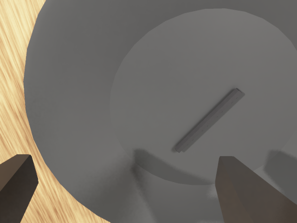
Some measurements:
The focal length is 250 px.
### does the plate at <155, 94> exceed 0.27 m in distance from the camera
nope

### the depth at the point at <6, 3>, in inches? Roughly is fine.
5

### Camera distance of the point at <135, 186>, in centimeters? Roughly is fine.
16

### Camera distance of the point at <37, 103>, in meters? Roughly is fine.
0.13

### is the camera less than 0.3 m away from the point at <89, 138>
yep

